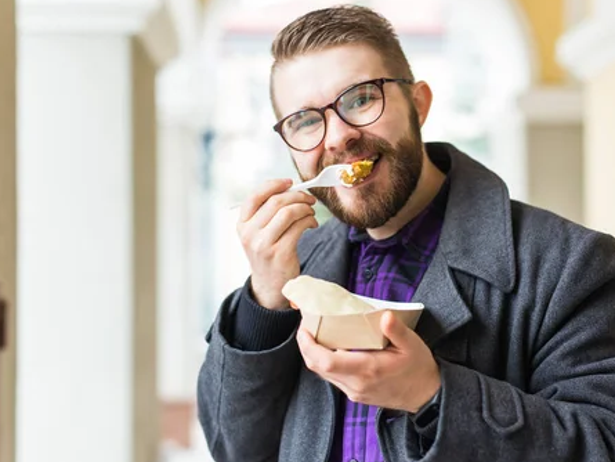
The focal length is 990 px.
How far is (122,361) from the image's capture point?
3.43 meters

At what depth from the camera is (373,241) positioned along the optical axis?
1696mm

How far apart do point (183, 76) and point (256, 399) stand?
5802mm

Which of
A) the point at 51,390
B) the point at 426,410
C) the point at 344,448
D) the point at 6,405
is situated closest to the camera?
the point at 426,410

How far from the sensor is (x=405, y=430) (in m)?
1.36

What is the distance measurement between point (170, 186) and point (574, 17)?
131 inches

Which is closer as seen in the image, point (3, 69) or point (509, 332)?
point (509, 332)

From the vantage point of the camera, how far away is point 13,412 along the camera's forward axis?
6.81ft

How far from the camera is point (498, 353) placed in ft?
4.89

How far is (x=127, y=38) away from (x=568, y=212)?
4554 millimetres

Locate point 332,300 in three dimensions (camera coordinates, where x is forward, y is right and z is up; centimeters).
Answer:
(131, 3, -9)

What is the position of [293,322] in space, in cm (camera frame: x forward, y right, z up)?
(156, -2, -14)

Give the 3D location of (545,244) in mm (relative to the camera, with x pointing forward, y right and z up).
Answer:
(1505, 364, -20)

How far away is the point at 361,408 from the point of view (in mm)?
1578

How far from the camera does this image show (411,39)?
13595mm

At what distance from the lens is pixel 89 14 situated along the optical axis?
11.2 ft

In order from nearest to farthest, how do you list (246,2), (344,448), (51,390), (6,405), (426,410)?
(426,410) < (344,448) < (6,405) < (51,390) < (246,2)

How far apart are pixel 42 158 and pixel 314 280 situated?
2.28m

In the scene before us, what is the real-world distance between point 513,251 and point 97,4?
2.29 m

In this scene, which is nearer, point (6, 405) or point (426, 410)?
point (426, 410)

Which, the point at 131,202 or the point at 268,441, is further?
the point at 131,202

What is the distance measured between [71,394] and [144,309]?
1.65 feet

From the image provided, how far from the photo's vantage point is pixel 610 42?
14.7 ft
